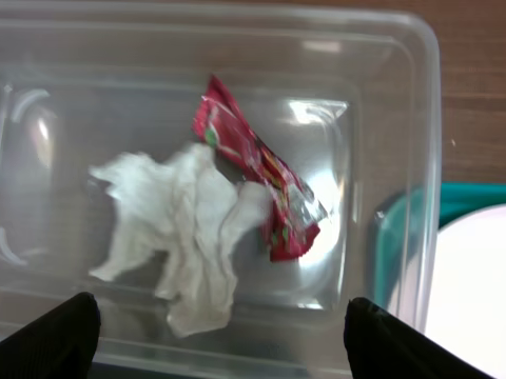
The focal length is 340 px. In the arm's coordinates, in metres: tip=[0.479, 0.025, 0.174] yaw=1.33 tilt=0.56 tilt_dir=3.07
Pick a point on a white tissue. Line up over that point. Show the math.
White tissue: at (186, 216)
Going straight down, the gripper lands at: (244, 254)
Offset right in the picture ≈ -0.042 m
Offset up in the picture ≈ 0.029 m
Picture right, in the arm's axes = (cos(yaw), sin(yaw)) = (cos(1.33), sin(1.33)) = (0.238, 0.971)
Picture up, in the arm's axes = (-sin(yaw), cos(yaw)) = (-0.971, 0.238)
Move = offset right × picture right + offset up × picture up = -0.042 × (0.238, 0.971) + 0.029 × (-0.971, 0.238) = (-0.038, -0.034) m
New position = tip + move = (0.479, 0.025) + (-0.038, -0.034) = (0.441, -0.009) m
Length of the move = √((-0.038)² + (-0.034)²) = 0.051 m
Lined up before moving (within 0.02 m)? 0.051 ≥ 0.02, so no
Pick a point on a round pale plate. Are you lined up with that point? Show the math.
Round pale plate: at (492, 320)
Going straight down, the gripper lands at: (244, 254)
Offset right in the picture ≈ 0.180 m
Offset up in the picture ≈ -0.043 m
Picture right, in the arm's axes = (cos(yaw), sin(yaw)) = (cos(1.33), sin(1.33)) = (0.238, 0.971)
Picture up, in the arm's axes = (-sin(yaw), cos(yaw)) = (-0.971, 0.238)
Move = offset right × picture right + offset up × picture up = 0.180 × (0.238, 0.971) + (-0.043) × (-0.971, 0.238) = (0.085, 0.165) m
New position = tip + move = (0.479, 0.025) + (0.085, 0.165) = (0.564, 0.190) m
Length of the move = √(0.085² + 0.165²) = 0.186 m
Lined up (within 0.02 m)? 0.186 ≥ 0.02, so no
